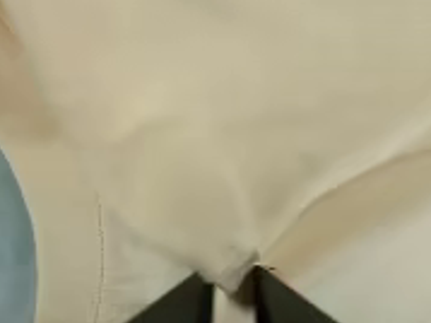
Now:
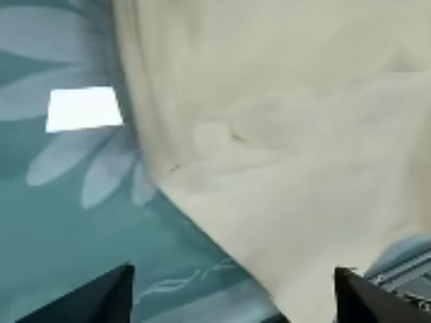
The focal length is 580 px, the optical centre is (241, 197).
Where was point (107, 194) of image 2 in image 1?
out of view
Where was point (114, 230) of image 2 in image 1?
out of view
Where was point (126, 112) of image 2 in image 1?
out of view
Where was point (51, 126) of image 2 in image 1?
out of view
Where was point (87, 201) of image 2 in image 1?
out of view
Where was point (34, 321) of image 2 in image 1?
on the gripper
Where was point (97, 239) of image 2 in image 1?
out of view
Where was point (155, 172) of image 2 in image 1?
out of view
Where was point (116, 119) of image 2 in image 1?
out of view
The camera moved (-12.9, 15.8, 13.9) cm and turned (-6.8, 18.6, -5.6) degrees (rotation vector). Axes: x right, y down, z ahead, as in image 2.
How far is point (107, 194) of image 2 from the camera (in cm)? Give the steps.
Same point in image 1: out of view, so can't triangulate
Depth by eye ≈ 19.1 cm
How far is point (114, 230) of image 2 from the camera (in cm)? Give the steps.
Same point in image 1: out of view, so can't triangulate
Depth by eye ≈ 20.5 cm
